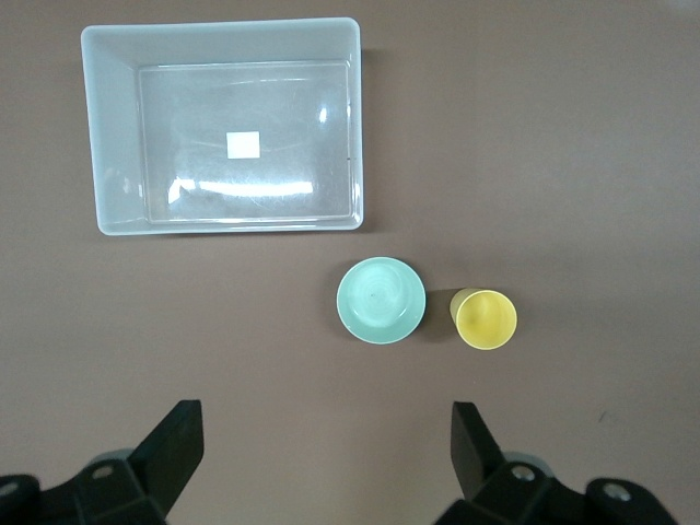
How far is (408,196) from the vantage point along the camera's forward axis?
0.600 m

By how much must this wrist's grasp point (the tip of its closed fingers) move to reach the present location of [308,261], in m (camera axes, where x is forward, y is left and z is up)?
(0.445, 0.053, 0.070)

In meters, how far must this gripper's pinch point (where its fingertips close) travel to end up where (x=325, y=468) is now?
0.534

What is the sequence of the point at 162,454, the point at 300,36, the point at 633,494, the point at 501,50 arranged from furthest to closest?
1. the point at 501,50
2. the point at 300,36
3. the point at 162,454
4. the point at 633,494

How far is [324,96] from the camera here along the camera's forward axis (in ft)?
1.919

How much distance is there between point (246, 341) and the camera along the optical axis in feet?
2.034

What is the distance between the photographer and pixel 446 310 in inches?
24.26

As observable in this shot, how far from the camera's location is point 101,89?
51.5 centimetres

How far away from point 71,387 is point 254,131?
0.466 metres

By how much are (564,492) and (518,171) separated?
1.828 ft

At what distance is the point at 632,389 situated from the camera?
62.6 cm

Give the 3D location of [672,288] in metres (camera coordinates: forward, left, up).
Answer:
(0.611, -0.464, -0.031)

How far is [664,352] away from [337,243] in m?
0.509

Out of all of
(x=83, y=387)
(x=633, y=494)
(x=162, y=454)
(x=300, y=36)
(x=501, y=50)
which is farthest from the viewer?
(x=83, y=387)

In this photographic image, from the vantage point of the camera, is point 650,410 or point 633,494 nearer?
point 633,494

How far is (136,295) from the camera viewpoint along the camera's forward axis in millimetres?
613

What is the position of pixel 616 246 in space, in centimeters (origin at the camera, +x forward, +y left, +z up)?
(60.5, -37.8, 3.0)

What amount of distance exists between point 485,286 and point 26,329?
674 mm

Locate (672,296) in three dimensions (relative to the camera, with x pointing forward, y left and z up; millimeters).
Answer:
(612, -465, -43)

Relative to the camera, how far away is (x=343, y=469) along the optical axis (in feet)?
2.097

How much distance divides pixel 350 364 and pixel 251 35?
0.452 meters

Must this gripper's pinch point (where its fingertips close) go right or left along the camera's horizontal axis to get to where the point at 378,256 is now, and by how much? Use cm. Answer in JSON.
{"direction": "right", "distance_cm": 4.7}

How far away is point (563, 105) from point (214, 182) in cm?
50.0

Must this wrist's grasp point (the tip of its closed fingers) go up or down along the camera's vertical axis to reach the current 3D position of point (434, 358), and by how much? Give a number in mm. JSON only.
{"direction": "down", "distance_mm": 72}

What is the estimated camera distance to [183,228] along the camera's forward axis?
0.561 meters

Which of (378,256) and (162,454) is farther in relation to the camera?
(378,256)

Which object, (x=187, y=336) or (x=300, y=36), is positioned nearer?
(x=300, y=36)
